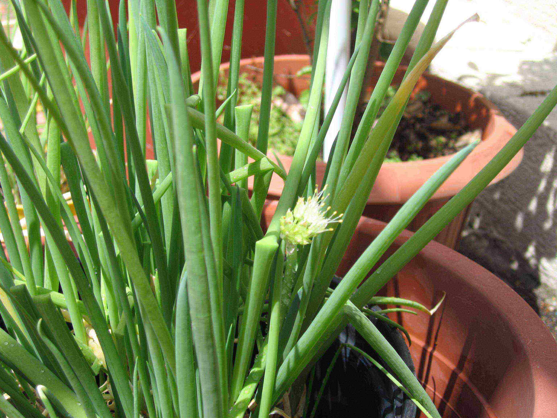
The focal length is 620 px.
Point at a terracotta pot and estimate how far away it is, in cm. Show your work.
Position in the image: (408, 172)
Endpoints: (194, 75), (502, 177)
Size in pixels = √((502 - 194)² + (177 - 75)²) = 324 px
True size ≈ 34.3 cm
Depth = focal length · true size / size in pixels = 620 · 34.3 / 324 = 65.6 cm
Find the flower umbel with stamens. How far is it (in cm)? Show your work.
Position in the image: (307, 219)
Endpoints: (282, 238), (330, 206)
Size in pixels = √((330 - 282)² + (238 - 206)²) = 58 px
True size ≈ 3.1 cm
Depth = focal length · true size / size in pixels = 620 · 3.1 / 58 = 33.1 cm
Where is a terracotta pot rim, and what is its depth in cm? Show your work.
Position in the image: (425, 168)
Endpoints: (191, 78), (519, 163)
Size in pixels = √((519 - 191)² + (163 - 78)²) = 339 px
True size ≈ 34.4 cm
Depth = focal length · true size / size in pixels = 620 · 34.4 / 339 = 62.9 cm
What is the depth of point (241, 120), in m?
0.376
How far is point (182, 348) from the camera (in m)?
0.322
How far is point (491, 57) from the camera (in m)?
0.938
